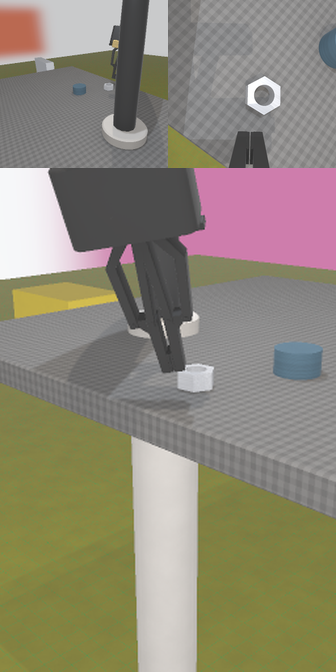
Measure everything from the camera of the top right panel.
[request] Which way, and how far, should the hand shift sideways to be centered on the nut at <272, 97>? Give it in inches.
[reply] Close to 0.9 inches to the right.
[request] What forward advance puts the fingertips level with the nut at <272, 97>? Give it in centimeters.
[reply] Something like 3.0 centimeters.
